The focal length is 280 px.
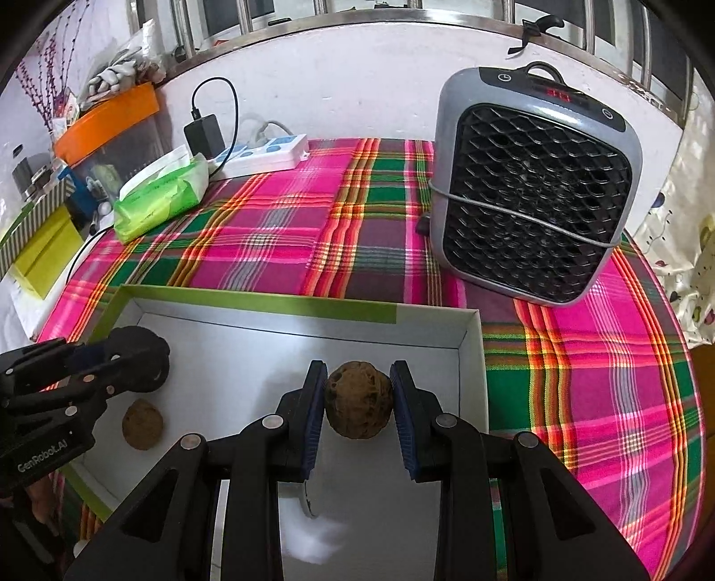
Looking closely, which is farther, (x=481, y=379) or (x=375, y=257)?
(x=375, y=257)

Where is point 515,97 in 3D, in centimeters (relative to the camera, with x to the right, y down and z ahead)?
(6.8, -8.6, 7.8)

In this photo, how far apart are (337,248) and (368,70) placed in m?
0.318

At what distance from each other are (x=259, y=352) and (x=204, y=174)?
0.248 metres

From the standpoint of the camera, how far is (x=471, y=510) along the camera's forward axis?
42mm

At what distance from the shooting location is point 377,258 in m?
0.193

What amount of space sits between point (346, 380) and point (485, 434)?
57 millimetres

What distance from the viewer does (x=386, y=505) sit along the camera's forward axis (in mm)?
95

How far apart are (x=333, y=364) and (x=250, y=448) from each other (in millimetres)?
82

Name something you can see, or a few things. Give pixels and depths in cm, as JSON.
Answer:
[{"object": "loose walnut", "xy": [143, 423], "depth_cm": 10.2}, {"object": "grey fan heater", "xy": [532, 188], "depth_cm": 10.2}]

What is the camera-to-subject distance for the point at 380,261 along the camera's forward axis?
191 mm

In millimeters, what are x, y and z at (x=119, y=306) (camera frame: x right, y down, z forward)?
(-179, 5, 151)

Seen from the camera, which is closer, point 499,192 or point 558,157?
point 558,157

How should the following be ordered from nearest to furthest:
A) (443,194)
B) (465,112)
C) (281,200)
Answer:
1. (465,112)
2. (443,194)
3. (281,200)

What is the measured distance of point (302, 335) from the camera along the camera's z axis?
15.3 cm

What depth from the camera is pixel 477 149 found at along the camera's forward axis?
10.4cm

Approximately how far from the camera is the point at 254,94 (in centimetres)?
35.5

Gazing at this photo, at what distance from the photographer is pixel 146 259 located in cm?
22.4
